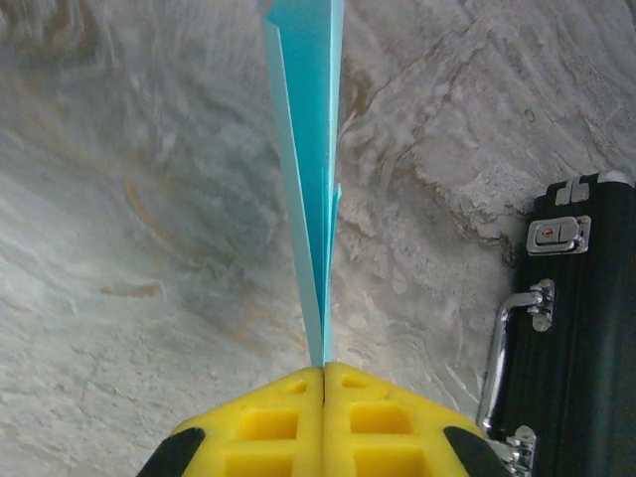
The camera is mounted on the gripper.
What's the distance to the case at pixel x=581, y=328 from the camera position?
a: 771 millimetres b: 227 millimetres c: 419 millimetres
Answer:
b: 227 millimetres
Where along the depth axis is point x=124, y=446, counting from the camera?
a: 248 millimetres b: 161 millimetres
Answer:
b: 161 millimetres
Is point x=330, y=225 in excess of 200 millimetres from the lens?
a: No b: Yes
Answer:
a: No
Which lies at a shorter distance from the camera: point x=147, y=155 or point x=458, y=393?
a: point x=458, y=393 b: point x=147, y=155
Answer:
b: point x=147, y=155
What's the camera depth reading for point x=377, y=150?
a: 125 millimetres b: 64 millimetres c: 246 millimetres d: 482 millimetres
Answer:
c: 246 millimetres
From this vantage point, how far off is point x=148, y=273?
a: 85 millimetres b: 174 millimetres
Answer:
b: 174 millimetres
